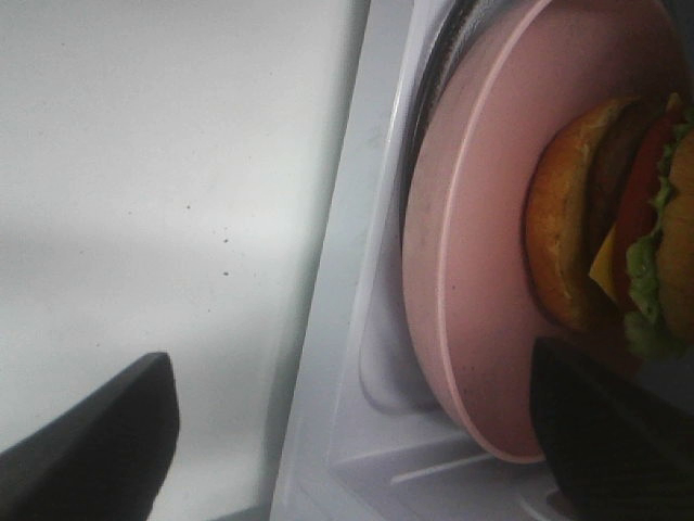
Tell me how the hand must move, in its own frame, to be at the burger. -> 4.1 inches to the right, 0.3 inches up and 4.0 inches forward to reach the burger.
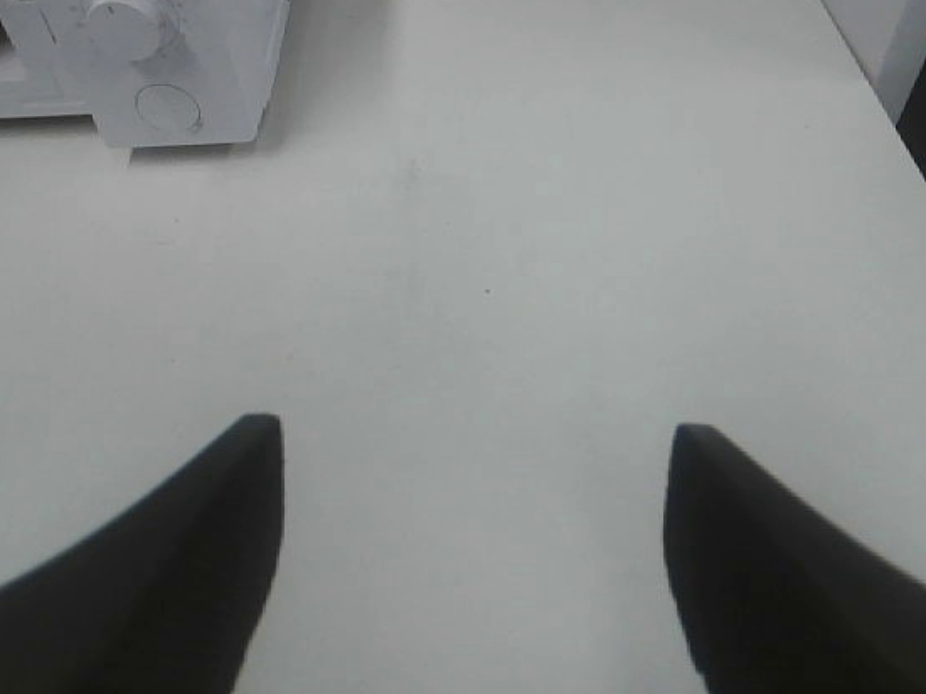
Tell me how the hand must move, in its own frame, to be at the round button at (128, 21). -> 6.8 inches to the left, 1.2 inches up and 13.7 inches forward to reach the round button at (128, 21).
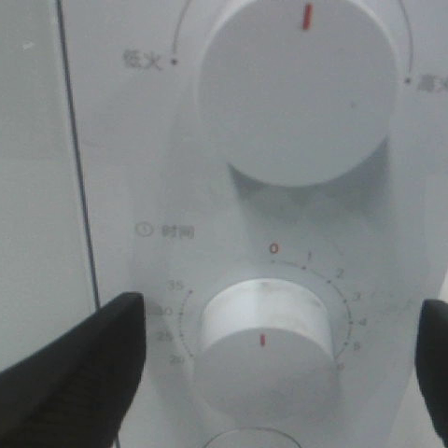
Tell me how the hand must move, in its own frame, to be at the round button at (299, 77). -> 0.1 inches to the right, 2.5 inches up and 0.7 inches back to reach the round button at (299, 77).
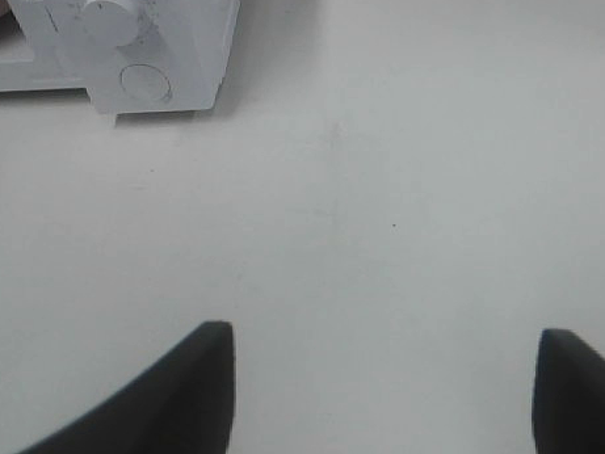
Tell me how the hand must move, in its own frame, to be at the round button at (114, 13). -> 6.8 inches to the left, 1.3 inches up and 13.6 inches forward to reach the round button at (114, 13).
